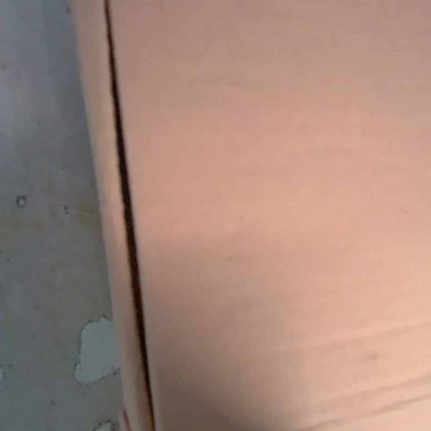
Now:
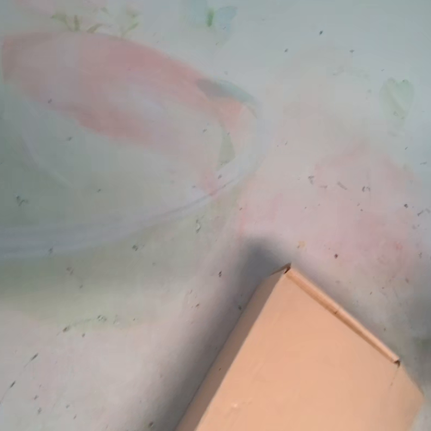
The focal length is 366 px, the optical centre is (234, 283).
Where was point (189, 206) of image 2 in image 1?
out of view
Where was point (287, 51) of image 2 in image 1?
out of view
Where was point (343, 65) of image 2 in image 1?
out of view
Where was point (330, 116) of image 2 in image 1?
out of view
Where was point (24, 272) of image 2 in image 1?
out of view
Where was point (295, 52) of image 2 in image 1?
out of view
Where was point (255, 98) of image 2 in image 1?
out of view
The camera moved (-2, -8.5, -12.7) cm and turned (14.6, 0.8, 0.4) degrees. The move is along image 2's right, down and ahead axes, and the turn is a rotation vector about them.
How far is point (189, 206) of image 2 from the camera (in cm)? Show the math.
Match in image 1: out of view, so can't triangulate
Depth ≈ 26.7 cm
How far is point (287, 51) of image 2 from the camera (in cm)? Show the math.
Match in image 1: out of view, so can't triangulate
Depth ≈ 32.4 cm
